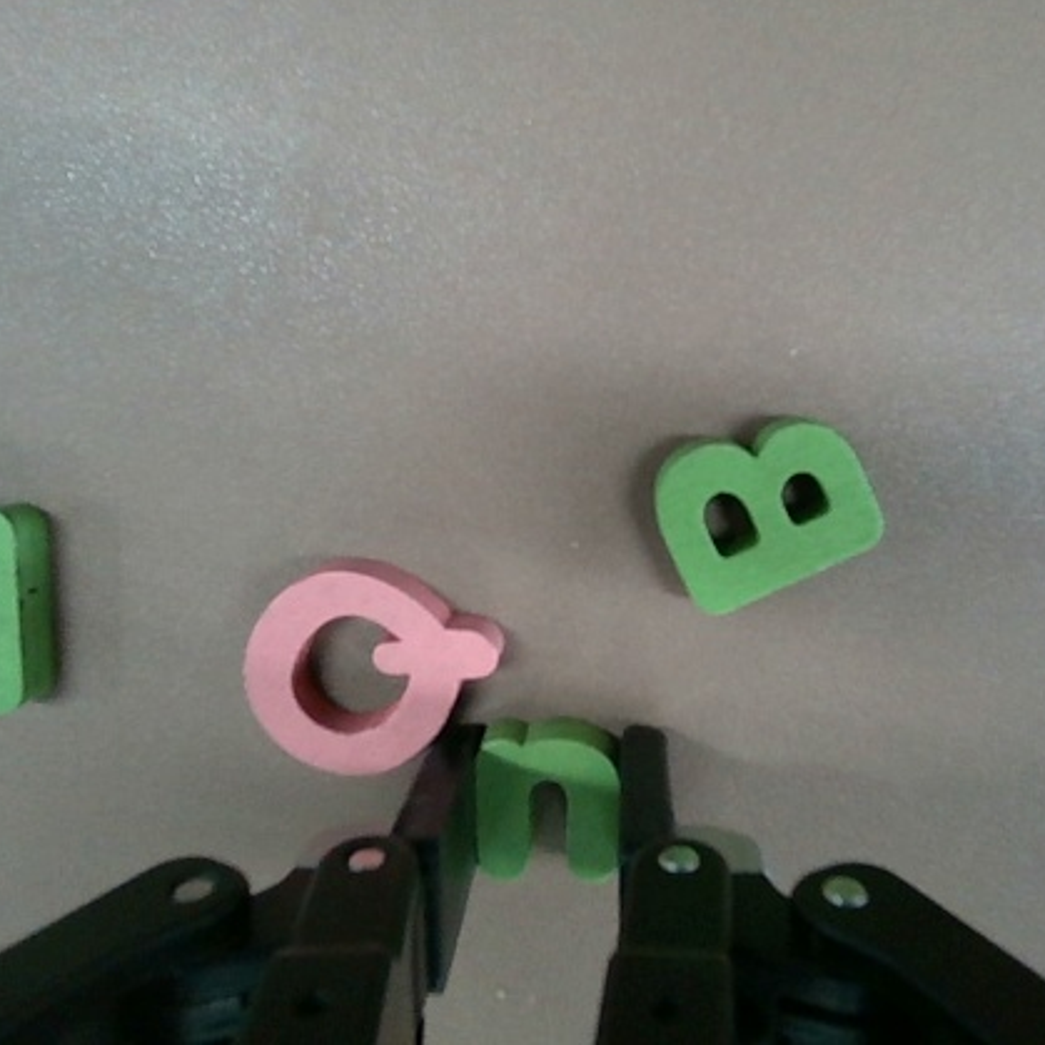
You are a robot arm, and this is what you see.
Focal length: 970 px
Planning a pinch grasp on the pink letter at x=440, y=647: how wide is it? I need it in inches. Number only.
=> 1.2
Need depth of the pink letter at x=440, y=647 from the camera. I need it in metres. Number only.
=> 0.148
